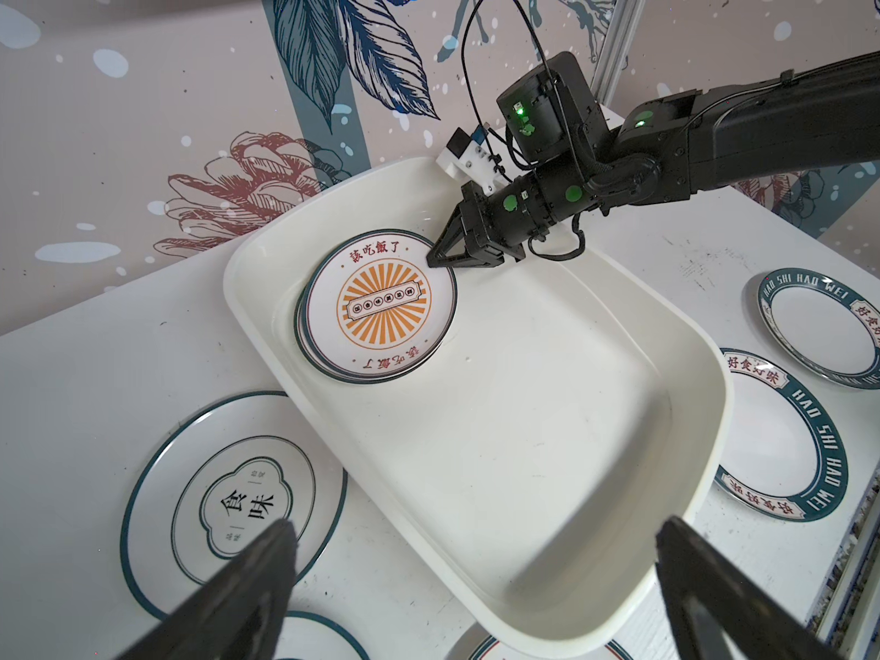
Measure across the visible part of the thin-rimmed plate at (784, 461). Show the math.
Actual size ≈ 16.7 cm
Edges: (779, 518), (786, 371)
Apparent size = √((786 − 779)² + (518 − 371)²) = 147 px
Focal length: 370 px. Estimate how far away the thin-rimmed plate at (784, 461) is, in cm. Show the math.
Distance from the camera = focal length × actual size / apparent size = 370 × 16.7 / 147 = 42.0 cm
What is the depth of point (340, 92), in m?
0.50
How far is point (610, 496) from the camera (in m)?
0.37
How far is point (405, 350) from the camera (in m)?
0.43
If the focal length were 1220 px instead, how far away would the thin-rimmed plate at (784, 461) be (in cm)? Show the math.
Distance from the camera = focal length × actual size / apparent size = 1220 × 16.7 / 147 = 138.6 cm
